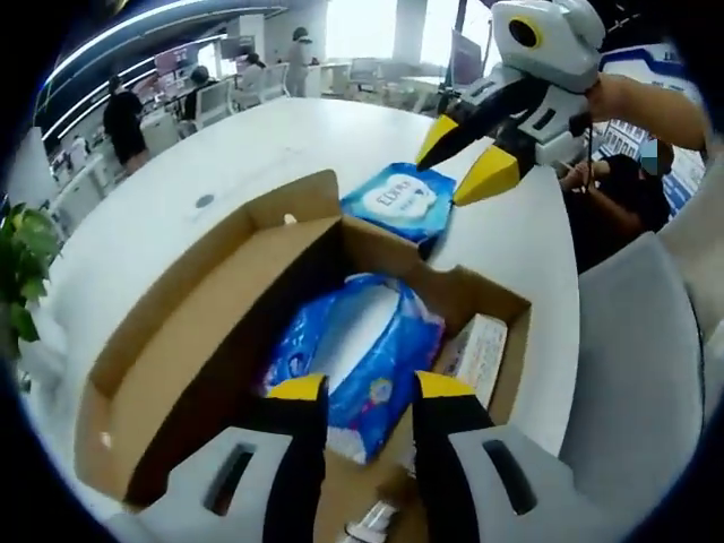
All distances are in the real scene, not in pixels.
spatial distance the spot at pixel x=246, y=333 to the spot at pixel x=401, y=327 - 0.099 meters
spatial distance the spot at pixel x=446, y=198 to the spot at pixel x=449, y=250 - 0.073 meters
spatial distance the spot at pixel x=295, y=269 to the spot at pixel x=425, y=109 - 2.523 meters
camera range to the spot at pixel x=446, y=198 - 0.300 meters
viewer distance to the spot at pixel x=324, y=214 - 0.189 meters
